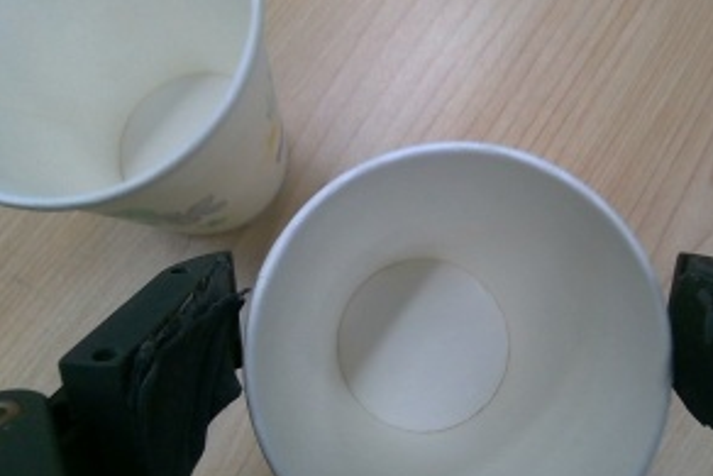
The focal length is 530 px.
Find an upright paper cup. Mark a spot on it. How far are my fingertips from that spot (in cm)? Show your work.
Where the fingertips would meet: at (445, 283), depth ≈ 11.2 cm
Upright paper cup: at (455, 357), depth ≈ 15.0 cm
Forward = object depth - fingertip depth = 15.0 - 11.2 = 3.8 cm
Right of the fingertips ≈ 0.6 cm
Down from the fingertips ≈ 2.2 cm
Distance = √(forward² + right² + down²) = √(3.8² + 0.6² + 2.2²) = 4.4 cm
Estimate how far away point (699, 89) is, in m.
0.179
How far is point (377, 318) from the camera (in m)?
0.153
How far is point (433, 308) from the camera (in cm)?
15.3
